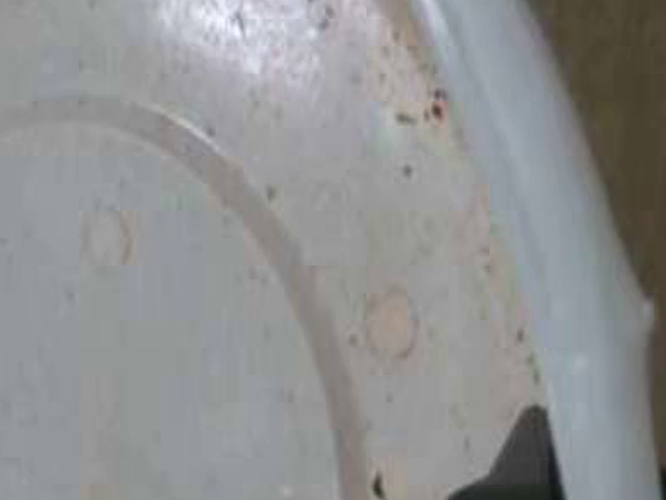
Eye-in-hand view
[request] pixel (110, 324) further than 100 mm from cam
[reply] yes
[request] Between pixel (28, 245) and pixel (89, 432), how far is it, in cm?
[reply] 3.2 cm
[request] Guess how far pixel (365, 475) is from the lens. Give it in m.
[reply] 0.164 m
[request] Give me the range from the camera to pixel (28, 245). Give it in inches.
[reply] 7.5 in
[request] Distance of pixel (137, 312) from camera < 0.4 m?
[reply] yes
